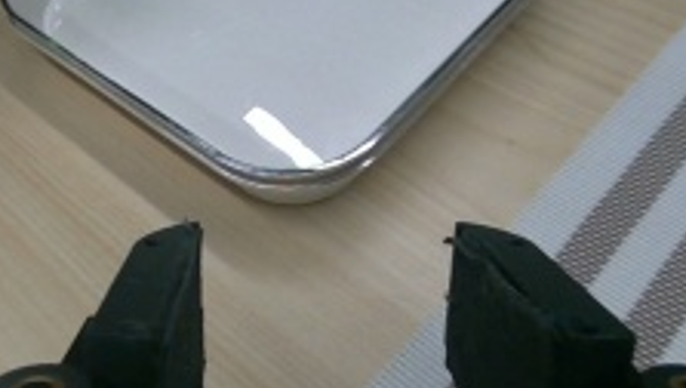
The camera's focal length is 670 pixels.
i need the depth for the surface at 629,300 18.0 cm
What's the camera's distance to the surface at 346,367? 16.9 cm
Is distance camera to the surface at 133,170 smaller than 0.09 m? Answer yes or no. no
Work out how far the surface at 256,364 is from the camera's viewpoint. 16.8 cm
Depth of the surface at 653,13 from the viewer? 24.3 cm
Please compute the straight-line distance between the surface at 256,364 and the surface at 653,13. 18.1 cm
